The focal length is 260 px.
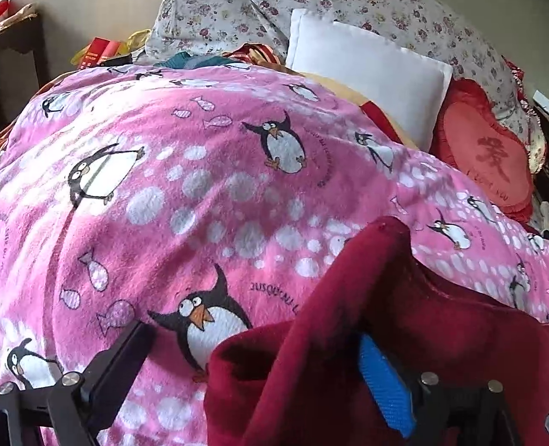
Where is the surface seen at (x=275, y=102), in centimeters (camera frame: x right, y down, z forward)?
(0.3, -10.3, 20.7)

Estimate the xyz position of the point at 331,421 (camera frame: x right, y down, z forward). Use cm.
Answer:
(2.7, 8.5, 8.9)

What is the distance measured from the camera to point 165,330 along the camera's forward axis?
3.95 inches

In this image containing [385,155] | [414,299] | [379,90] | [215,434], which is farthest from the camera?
[379,90]

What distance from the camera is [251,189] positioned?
0.522 ft

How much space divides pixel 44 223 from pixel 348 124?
0.27 meters

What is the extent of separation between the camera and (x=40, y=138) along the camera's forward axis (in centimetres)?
20.3

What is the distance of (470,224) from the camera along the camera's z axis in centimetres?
23.7

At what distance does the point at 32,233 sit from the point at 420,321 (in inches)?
8.93

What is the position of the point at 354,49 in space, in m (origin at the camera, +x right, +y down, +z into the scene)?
(0.181, -0.380, 0.464)

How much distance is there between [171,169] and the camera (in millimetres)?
143

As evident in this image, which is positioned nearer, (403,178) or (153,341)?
(153,341)

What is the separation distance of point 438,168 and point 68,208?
420 millimetres

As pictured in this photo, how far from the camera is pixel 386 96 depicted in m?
0.47

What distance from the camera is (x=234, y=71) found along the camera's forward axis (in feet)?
0.98

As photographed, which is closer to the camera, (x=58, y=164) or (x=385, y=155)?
(x=58, y=164)

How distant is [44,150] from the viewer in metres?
0.15

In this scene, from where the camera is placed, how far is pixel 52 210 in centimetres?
11.6

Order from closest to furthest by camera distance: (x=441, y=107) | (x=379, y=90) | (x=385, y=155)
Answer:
(x=385, y=155) < (x=379, y=90) < (x=441, y=107)

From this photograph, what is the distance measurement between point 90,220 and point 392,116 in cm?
53.9

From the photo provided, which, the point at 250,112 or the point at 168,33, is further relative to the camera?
the point at 168,33

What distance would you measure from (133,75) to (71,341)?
1.013ft

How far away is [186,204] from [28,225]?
0.352ft
